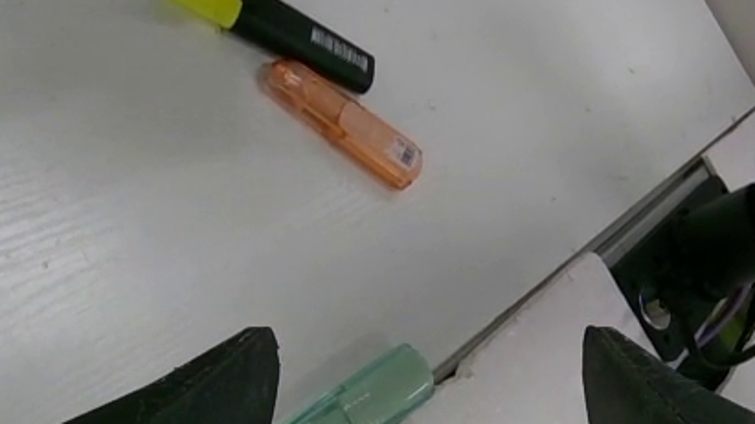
Query: side-to-side offset of the orange pen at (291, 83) from fingertips
I need it in mm. No need to be exact.
Result: Left by 67 mm
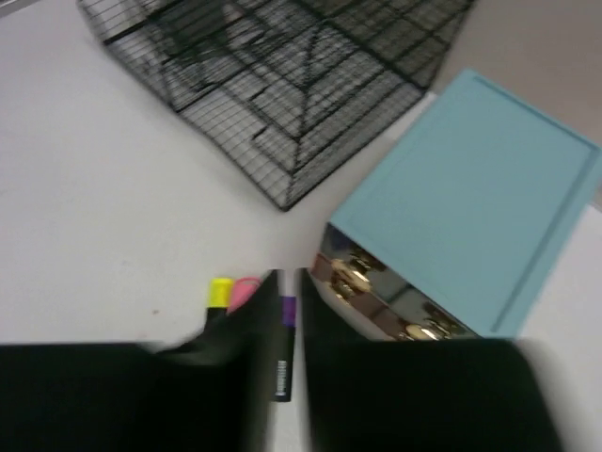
Query: side-to-side offset of the yellow highlighter from fingertips
I need it in mm. No need to be exact.
Result: Left by 83 mm
